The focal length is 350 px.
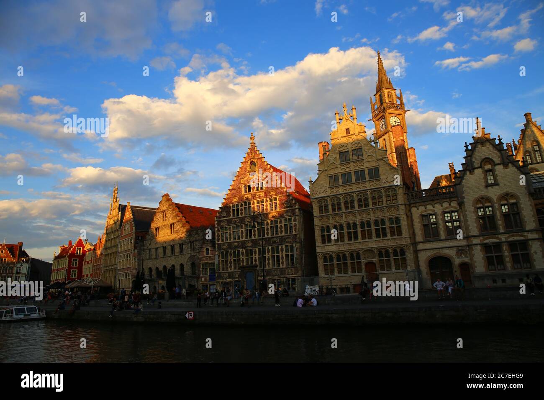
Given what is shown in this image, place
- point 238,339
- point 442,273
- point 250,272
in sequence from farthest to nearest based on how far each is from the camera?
point 250,272, point 442,273, point 238,339

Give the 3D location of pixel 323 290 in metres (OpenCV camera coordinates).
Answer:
(5.62, 9.93, 38.22)

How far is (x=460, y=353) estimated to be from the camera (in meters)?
15.4

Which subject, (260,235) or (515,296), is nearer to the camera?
(515,296)

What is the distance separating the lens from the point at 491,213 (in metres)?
34.9

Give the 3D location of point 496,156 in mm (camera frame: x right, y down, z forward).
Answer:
(22908, -4462, 35562)

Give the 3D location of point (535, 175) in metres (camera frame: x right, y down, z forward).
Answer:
(28.96, -2.65, 38.31)

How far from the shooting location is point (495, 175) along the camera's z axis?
35.3 metres

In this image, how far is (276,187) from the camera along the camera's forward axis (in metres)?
46.1

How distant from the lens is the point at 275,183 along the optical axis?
46531 millimetres

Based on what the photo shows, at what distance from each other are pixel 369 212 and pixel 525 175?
1523 centimetres

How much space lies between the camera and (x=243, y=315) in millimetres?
27688

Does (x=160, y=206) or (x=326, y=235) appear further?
(x=160, y=206)

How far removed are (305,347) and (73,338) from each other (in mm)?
19495

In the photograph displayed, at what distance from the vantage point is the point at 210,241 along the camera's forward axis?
52.2 metres

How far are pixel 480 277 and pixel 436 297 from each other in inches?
434

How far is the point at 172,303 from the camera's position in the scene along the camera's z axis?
3797 centimetres

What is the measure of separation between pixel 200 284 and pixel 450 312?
36.8 meters

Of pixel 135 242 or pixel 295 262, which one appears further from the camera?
pixel 135 242

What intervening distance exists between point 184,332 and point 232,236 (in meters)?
21.9

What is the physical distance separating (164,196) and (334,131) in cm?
3180

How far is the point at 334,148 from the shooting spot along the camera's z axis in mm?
43281
